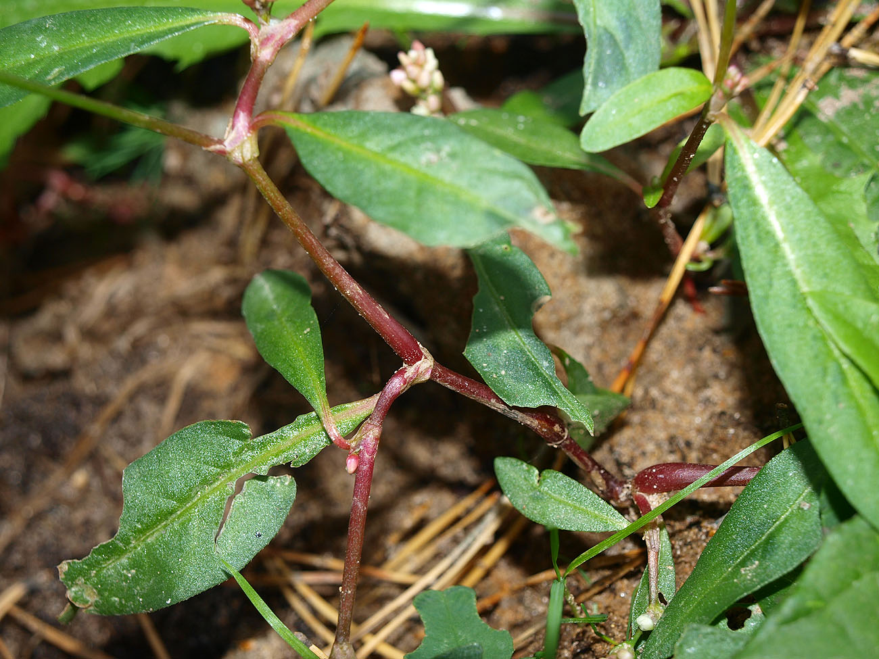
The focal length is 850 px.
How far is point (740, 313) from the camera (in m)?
0.152
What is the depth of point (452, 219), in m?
0.094
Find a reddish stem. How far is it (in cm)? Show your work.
Location: (535, 424)
Endpoints: (434, 363), (624, 485)
Size in the image = sqrt((624 - 434)^2 + (485 - 363)^2) = 226 px
Actual size ≈ 3.3 cm
Distance from the camera = focal length * actual size / size in the image = 850 * 3.3 / 226 = 12.4 cm
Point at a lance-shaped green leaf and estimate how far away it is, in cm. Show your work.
Location: (195, 512)
Endpoints: (76, 605), (372, 399)
Size in the image = sqrt((372 - 76)^2 + (605 - 399)^2) = 361 px
Actual size ≈ 5.1 cm
Distance from the camera = focal length * actual size / size in the image = 850 * 5.1 / 361 = 12.0 cm
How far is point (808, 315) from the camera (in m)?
0.107
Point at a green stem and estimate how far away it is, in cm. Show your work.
Location: (675, 499)
Endpoints: (564, 573), (802, 424)
Size in the image = sqrt((802 - 564)^2 + (573 - 424)^2) = 281 px
Actual size ≈ 3.8 cm
Distance from the camera = focal length * actual size / size in the image = 850 * 3.8 / 281 = 11.5 cm
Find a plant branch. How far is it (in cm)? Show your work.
Location: (337, 270)
Endpoints: (243, 163), (416, 361)
Size in the image = sqrt((416 - 243)^2 + (361 - 163)^2) = 263 px
Actual size ≈ 3.6 cm
Distance from the camera = focal length * actual size / size in the image = 850 * 3.6 / 263 = 11.6 cm
